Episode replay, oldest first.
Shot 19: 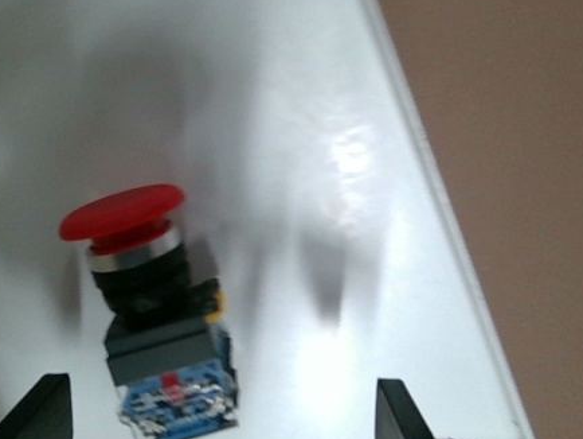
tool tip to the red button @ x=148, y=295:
3.9 centimeters
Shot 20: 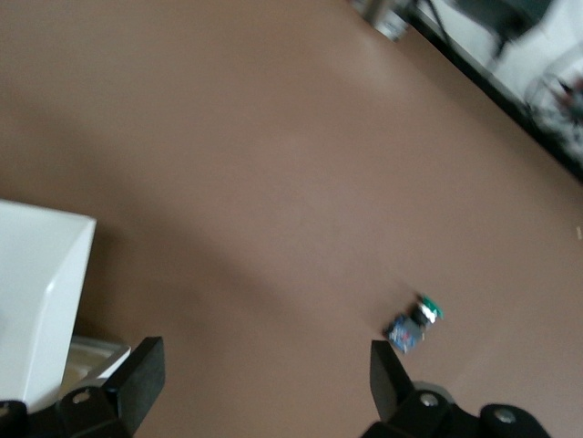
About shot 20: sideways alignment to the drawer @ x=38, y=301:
left 23.1 centimeters
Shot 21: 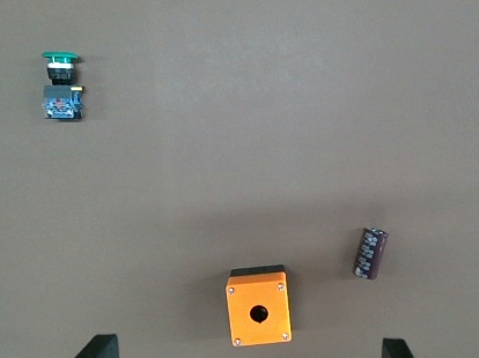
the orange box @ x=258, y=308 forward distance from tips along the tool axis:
37.2 centimeters
